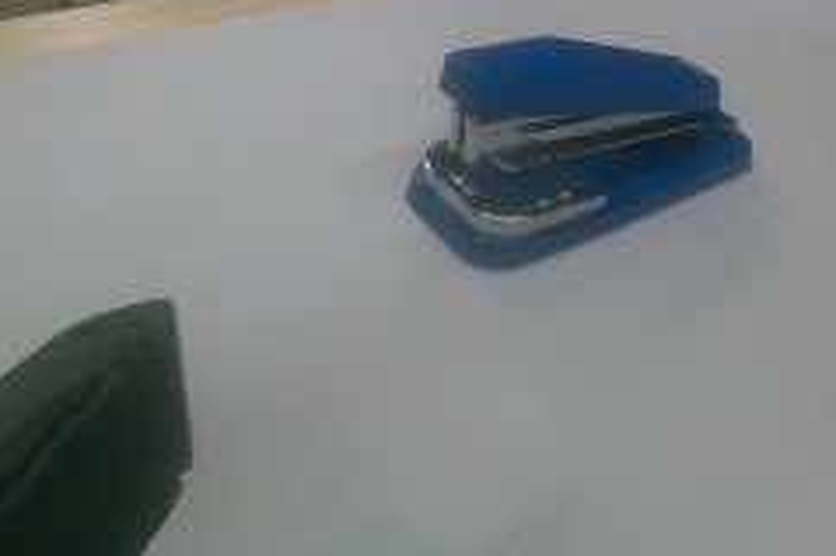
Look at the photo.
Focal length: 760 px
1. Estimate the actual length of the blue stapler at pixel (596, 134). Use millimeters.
113 millimeters
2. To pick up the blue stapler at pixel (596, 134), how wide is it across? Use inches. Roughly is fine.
3 inches
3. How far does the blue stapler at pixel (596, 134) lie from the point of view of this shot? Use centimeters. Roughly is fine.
26 centimeters
